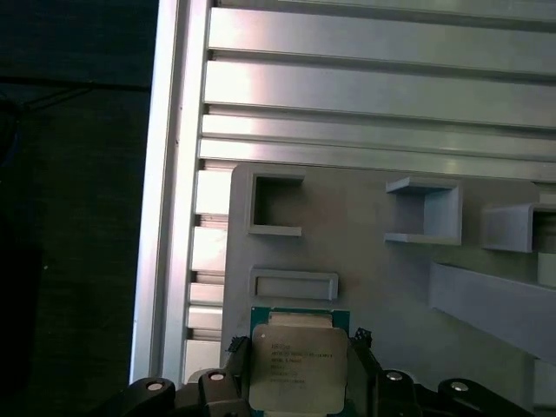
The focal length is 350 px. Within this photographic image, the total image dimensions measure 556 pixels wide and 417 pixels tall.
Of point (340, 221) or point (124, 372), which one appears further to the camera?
point (124, 372)

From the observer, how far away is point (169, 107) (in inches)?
9.66

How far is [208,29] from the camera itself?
0.819 ft

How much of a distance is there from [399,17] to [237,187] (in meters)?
0.172

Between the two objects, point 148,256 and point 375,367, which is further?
point 148,256

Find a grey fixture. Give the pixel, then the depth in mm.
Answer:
(391, 278), 237 mm

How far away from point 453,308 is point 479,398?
11.7 cm

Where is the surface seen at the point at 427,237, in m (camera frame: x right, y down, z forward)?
(0.088, 0.014, 0.199)

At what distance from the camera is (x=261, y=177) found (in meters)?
0.205

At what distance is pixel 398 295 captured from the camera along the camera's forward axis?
23.7 centimetres

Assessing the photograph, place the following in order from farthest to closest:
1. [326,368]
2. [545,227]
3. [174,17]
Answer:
[174,17], [545,227], [326,368]

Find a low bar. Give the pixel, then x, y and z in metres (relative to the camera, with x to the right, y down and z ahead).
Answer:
(294, 283), at (0.012, 0.046, 0.225)

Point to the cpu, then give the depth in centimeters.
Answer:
(300, 369), 15.2 centimeters

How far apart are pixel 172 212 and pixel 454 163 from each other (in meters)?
0.206

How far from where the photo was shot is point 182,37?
249 millimetres

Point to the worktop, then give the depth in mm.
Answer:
(365,96), 248 mm

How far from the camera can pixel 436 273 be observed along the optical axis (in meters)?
0.232

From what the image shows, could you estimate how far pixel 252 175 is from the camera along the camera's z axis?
0.201 metres

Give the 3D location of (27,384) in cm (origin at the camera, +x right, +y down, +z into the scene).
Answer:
(-77.7, 53.3, 105.9)

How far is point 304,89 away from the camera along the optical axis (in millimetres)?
247
